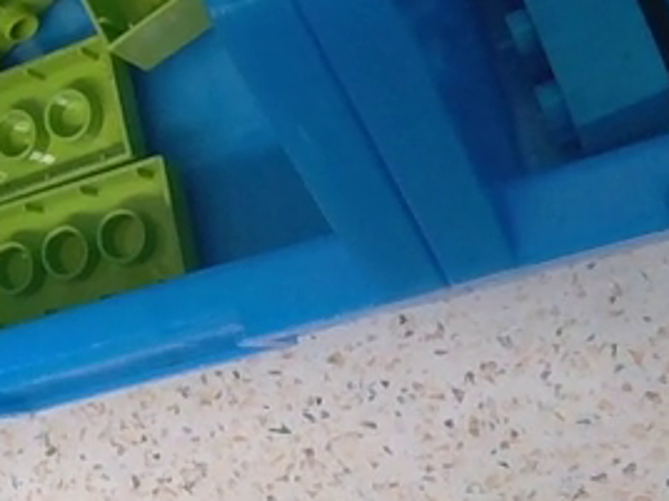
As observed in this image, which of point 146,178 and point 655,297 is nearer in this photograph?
point 655,297

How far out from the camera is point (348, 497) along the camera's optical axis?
0.755 feet

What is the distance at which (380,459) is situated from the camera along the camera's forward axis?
22.8 cm

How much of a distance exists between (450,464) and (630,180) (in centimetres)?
8.9

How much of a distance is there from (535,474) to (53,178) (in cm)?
13.6

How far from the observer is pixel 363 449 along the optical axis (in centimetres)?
23.0

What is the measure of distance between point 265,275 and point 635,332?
8.6 cm

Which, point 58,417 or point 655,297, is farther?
point 58,417

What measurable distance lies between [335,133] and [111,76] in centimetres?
11.8

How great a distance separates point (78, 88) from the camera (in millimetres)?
243

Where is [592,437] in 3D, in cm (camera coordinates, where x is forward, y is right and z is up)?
(21.4, 5.7, -4.2)

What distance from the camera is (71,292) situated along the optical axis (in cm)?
24.2

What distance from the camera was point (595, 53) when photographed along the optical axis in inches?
7.57

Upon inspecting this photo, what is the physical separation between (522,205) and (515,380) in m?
0.064

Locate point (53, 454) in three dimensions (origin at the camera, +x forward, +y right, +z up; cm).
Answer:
(25.5, -7.4, -5.4)

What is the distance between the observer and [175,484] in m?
0.244

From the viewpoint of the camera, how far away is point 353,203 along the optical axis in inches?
5.92

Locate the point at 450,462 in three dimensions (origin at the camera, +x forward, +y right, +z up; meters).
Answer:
(0.223, 0.027, -0.049)

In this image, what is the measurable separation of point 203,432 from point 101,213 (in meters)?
0.060

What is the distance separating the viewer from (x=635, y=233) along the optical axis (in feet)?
0.536
